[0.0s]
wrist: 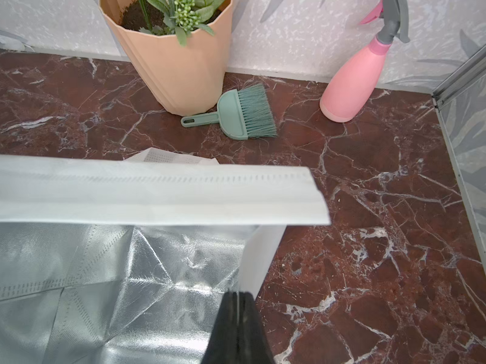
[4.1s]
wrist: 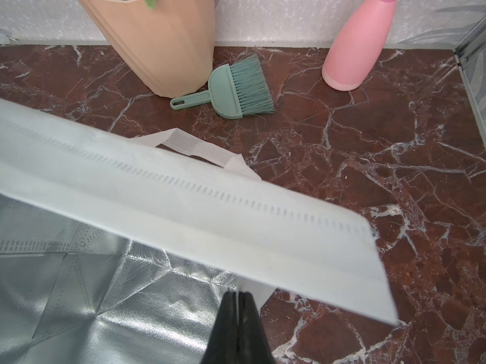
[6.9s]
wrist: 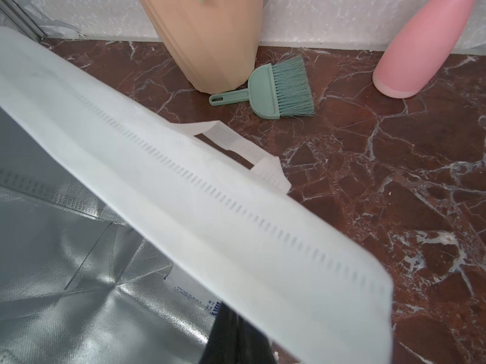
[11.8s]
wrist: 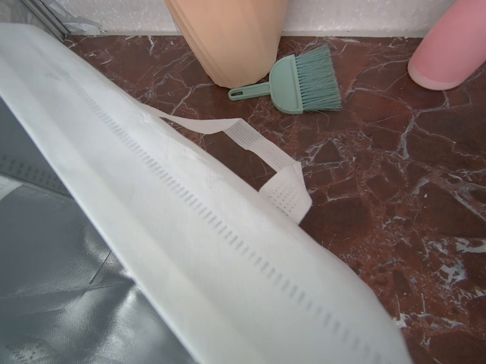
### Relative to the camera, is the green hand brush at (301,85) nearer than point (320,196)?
no

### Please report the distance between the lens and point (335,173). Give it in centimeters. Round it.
33 cm

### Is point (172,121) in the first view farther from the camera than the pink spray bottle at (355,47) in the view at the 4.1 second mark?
yes

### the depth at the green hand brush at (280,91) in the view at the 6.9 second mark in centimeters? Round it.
40 cm

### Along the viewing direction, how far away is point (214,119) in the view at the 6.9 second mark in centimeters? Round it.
40 cm

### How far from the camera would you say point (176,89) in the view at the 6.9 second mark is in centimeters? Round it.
44 cm

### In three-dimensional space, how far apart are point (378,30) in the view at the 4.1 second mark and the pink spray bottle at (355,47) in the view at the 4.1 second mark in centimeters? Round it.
3 cm

